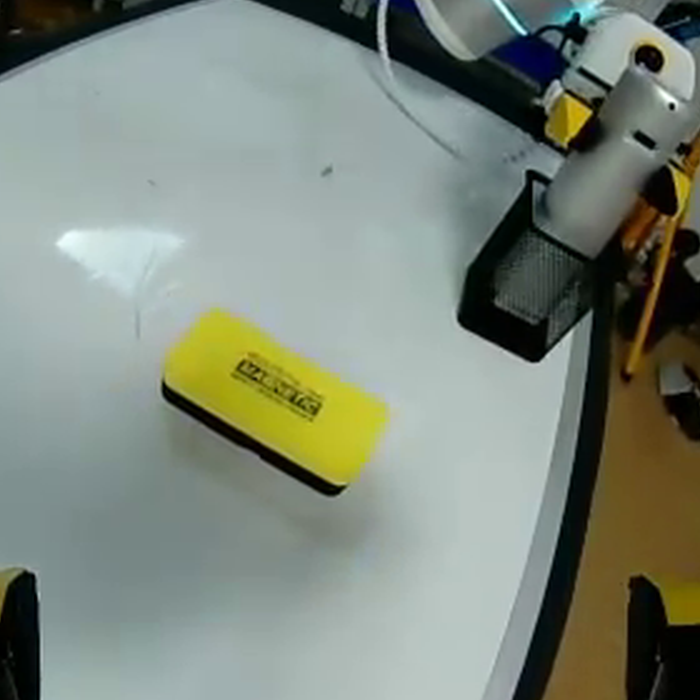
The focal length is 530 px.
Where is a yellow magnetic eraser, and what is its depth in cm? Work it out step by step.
Location: (233, 378)
Edge pixels: (177, 345), (369, 457)
Size in the image = √((369 - 177)² + (457 - 345)²) = 222 px
True size ≈ 11.0 cm
Depth = focal length · true size / size in the image = 530 · 11.0 / 222 = 26.3 cm
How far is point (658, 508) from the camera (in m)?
1.381
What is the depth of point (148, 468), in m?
0.240
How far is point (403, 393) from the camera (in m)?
0.313
